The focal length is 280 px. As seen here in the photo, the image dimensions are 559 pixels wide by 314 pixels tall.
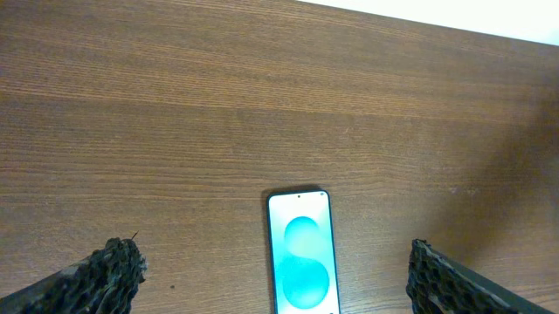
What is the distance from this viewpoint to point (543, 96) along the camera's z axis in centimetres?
47.6

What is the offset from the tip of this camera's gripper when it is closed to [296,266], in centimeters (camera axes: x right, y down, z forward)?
(1.9, 8.9, 22.2)

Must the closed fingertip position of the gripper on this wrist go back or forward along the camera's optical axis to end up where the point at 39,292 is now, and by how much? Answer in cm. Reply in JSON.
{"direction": "back", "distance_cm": 3.4}

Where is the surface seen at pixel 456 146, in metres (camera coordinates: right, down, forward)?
(0.257, -0.017, 0.411)

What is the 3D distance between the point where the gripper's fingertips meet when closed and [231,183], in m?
0.227

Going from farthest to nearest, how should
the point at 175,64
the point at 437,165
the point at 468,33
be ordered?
the point at 468,33
the point at 437,165
the point at 175,64

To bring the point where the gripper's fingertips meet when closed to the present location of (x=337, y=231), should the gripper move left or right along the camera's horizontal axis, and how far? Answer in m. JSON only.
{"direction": "right", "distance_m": 0.071}

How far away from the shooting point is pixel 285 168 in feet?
1.100

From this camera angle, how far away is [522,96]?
46.2 centimetres

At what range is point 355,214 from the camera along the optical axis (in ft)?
1.160

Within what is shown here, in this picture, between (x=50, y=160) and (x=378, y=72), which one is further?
(x=378, y=72)

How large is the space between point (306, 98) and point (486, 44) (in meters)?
0.334

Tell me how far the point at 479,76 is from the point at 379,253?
1.054 feet

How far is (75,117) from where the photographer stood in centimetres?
28.1

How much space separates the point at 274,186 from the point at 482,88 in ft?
1.211

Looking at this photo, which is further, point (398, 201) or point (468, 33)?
point (468, 33)

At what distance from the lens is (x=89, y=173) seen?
10.99 inches

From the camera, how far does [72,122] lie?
28.0 cm

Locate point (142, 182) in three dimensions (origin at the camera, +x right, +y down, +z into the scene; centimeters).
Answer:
(-14.1, 2.6, 29.1)

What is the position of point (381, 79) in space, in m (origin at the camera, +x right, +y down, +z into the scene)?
(0.139, -0.107, 0.388)

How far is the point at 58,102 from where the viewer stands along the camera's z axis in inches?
10.98

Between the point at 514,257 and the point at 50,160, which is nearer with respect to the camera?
the point at 50,160

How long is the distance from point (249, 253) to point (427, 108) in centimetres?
31.5

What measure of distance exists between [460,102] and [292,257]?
34.1 centimetres

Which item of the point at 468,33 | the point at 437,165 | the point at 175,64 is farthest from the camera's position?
the point at 468,33

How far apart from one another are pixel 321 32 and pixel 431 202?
27.3 cm

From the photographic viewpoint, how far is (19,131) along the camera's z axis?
267 mm
